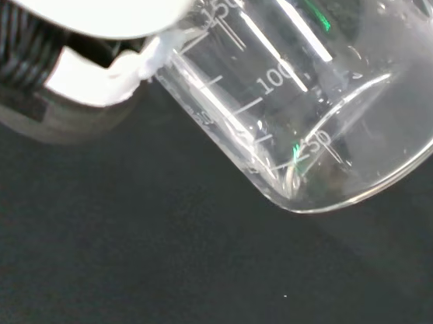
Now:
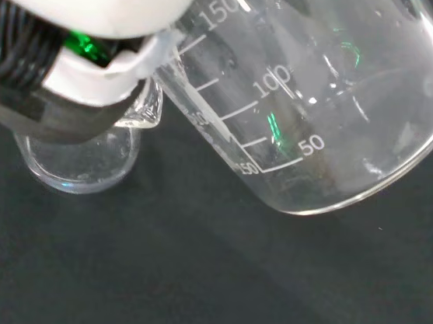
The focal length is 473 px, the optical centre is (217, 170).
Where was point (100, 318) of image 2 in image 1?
[126, 238]
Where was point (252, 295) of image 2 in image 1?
[274, 216]
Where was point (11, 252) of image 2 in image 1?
[28, 171]
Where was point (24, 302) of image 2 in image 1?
[47, 223]
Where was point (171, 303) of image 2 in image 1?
[196, 224]
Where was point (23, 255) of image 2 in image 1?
[42, 174]
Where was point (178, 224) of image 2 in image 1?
[200, 144]
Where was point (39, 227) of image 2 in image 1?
[56, 144]
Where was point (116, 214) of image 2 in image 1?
[137, 132]
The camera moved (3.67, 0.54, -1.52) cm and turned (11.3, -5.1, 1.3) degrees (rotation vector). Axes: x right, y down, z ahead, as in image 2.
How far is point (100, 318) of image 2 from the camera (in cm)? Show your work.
Match in image 1: (126, 238)
Lens distortion: small
Without the rotation = (126, 238) rotated by (-11.3, 5.1, -1.3) degrees = (168, 337)
Parallax in x = 168 − 100 = 68 px
Pixels from centre = 168 − 217 = -49 px
Depth = (focal length × move right − pixels from centre × move ahead) ÷ parallax = (473 × 3.67 − (-49) × (-1.52)) ÷ 68 = (1735.91 − 74.48) ÷ 68 = 1661.43 ÷ 68 = 24.4 cm
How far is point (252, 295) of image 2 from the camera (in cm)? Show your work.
Match in image 1: (274, 216)
Lens distortion: small
Without the rotation = (274, 216) rotated by (-11.3, 5.1, -1.3) degrees = (323, 313)
Parallax in x = 323 − 252 = 71 px
Pixels from centre = 323 − 217 = 106 px
Depth = (focal length × move right − pixels from centre × move ahead) ÷ parallax = (473 × 3.67 − 106 × (-1.52)) ÷ 71 = (1735.91 − (-161.12)) ÷ 71 = 1897.03 ÷ 71 = 26.7 cm
